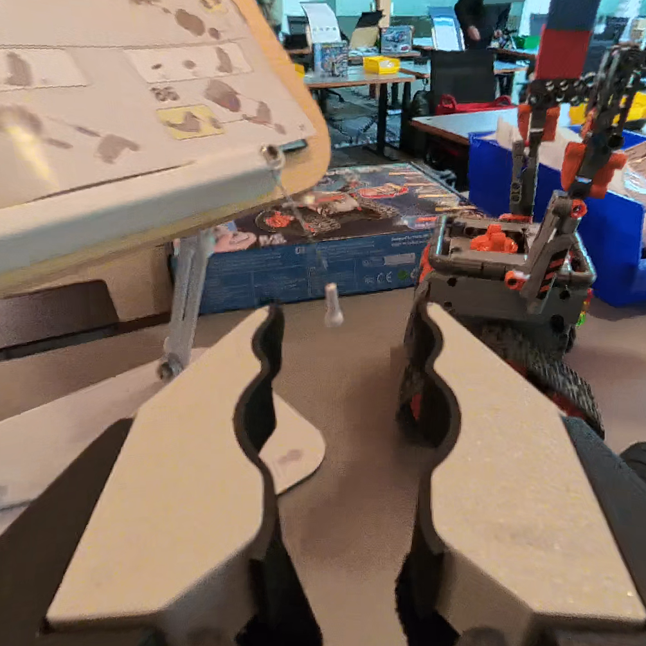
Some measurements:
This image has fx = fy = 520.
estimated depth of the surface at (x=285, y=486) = 11.8 inches
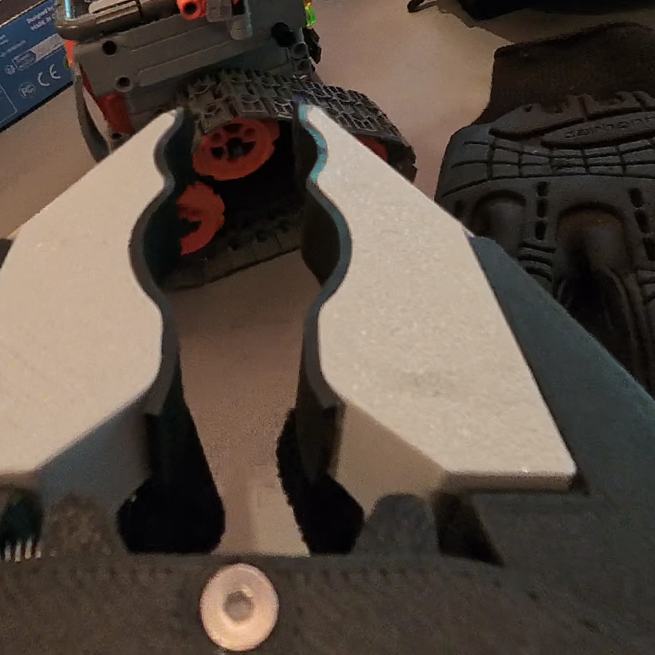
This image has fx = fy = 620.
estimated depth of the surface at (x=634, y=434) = 3.0 inches
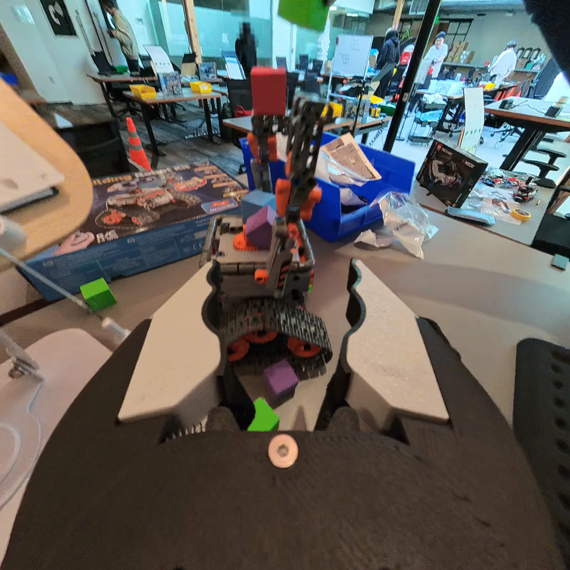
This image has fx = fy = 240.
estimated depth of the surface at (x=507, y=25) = 180.2 inches
